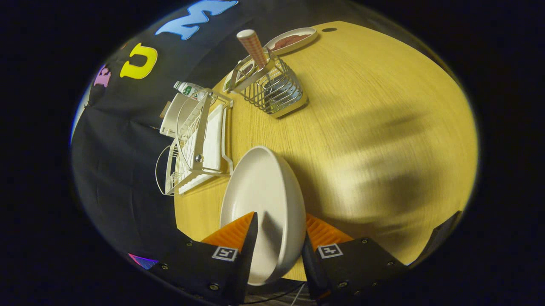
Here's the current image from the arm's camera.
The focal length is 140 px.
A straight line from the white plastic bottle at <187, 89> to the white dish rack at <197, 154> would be thirty-seven centimetres long.
